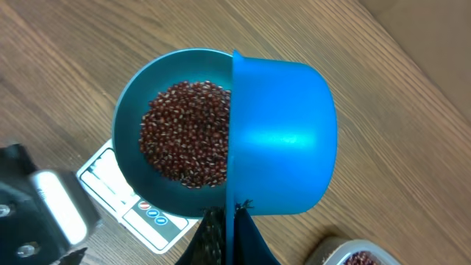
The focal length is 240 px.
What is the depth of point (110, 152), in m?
0.298
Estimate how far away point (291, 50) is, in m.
0.357
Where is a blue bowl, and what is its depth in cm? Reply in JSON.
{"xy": [192, 65], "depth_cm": 26.2}
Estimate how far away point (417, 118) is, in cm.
38.6
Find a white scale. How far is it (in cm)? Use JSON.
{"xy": [157, 227], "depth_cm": 30.7}
